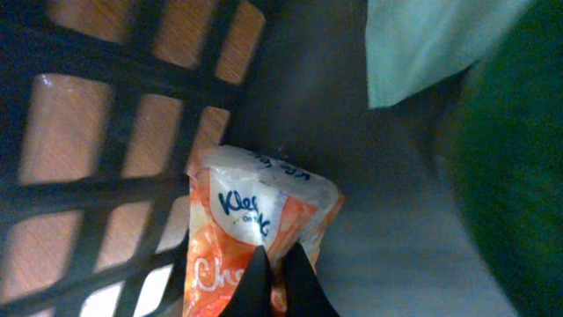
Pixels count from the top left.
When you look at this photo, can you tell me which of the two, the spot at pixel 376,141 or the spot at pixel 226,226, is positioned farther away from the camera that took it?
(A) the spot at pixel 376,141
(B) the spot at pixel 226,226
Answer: (A) the spot at pixel 376,141
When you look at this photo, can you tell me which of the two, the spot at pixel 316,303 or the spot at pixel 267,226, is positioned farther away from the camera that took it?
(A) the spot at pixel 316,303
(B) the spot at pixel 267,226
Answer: (B) the spot at pixel 267,226
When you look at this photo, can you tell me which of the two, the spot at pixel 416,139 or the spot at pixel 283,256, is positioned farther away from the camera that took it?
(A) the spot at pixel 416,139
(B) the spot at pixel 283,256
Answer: (A) the spot at pixel 416,139
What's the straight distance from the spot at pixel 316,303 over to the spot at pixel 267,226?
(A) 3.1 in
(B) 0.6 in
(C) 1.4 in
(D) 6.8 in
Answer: (C) 1.4 in
